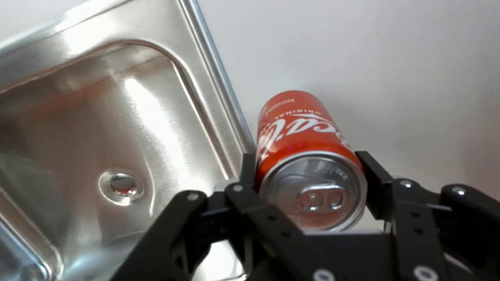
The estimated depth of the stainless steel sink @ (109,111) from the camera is 381 millimeters.
